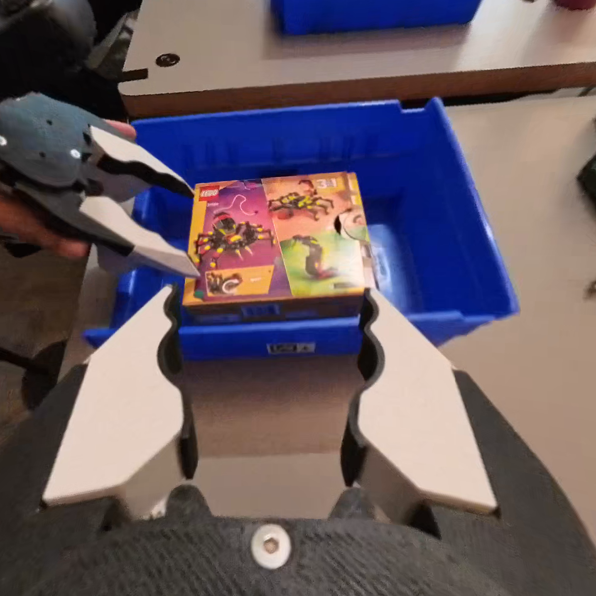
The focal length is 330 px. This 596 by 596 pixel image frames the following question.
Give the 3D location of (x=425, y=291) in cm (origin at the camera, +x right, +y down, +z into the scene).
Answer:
(12.0, -0.4, 32.9)

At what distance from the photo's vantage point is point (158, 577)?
0.043 metres

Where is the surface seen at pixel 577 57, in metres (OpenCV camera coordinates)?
(0.350, -0.301, 0.468)

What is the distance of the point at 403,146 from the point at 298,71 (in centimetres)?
21.8

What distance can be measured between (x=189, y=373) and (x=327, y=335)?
0.462 feet

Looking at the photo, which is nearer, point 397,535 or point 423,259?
point 397,535

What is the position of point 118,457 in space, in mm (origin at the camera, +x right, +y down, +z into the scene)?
(-35, 32, 62)

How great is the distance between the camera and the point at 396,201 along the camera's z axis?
389 mm

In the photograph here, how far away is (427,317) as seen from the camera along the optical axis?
0.699 ft

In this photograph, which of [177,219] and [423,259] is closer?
[423,259]

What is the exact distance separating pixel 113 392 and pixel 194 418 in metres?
0.224

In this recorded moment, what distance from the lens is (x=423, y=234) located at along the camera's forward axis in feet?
1.084

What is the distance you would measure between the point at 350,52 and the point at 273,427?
498 millimetres

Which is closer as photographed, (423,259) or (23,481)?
(23,481)

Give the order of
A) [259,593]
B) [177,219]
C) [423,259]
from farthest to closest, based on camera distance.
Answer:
1. [177,219]
2. [423,259]
3. [259,593]

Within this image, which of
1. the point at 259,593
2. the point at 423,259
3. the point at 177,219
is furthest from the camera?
the point at 177,219

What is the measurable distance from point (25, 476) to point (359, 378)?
0.266 m

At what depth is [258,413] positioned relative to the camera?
0.927ft

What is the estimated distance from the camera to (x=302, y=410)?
0.285 metres

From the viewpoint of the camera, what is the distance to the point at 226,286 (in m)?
0.284

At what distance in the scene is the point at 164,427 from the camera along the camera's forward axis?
0.069 m

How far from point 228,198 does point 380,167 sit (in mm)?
162

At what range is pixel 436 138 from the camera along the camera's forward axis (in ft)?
1.019
